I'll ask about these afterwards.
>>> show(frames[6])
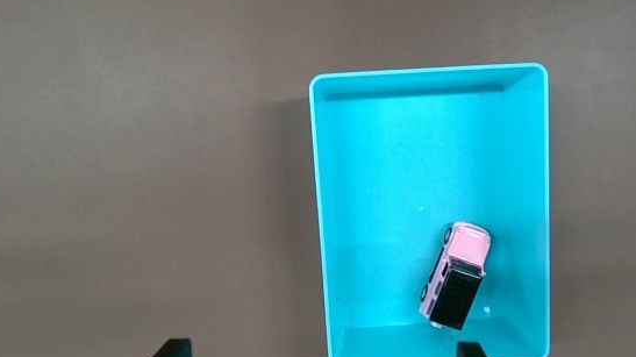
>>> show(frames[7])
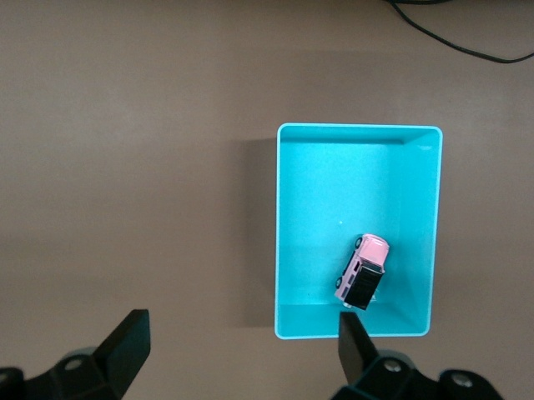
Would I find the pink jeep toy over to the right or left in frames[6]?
Right.

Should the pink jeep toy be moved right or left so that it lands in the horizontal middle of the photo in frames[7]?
Left.

